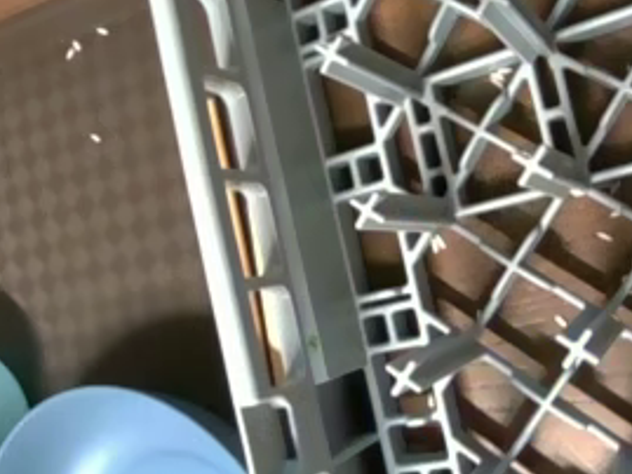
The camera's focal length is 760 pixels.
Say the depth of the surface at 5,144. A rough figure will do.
Depth: 43 cm.
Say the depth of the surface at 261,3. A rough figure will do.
Depth: 32 cm.
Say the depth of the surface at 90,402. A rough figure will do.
Depth: 36 cm.
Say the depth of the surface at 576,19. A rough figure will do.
Depth: 29 cm.
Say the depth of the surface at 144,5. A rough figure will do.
Depth: 39 cm.
